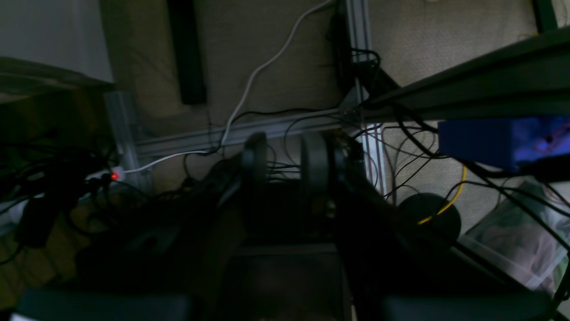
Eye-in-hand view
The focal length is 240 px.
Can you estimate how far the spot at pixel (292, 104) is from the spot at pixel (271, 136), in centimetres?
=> roughly 13.0cm
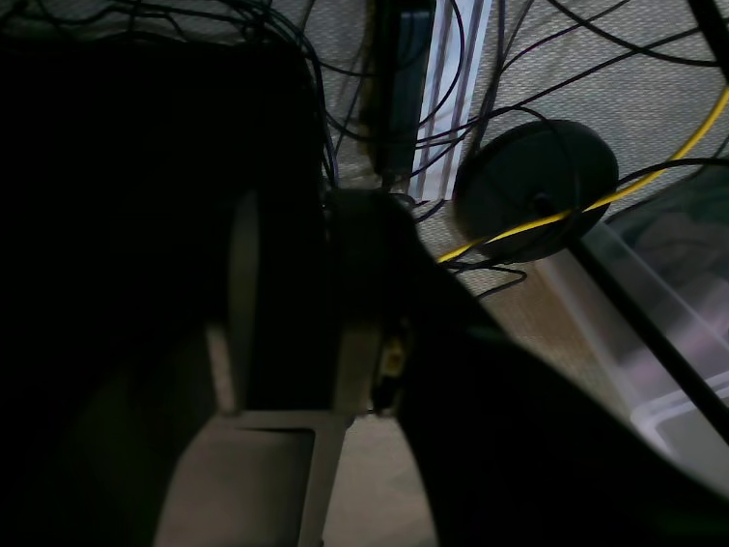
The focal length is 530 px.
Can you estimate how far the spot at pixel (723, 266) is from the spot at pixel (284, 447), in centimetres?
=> roughly 73.1cm
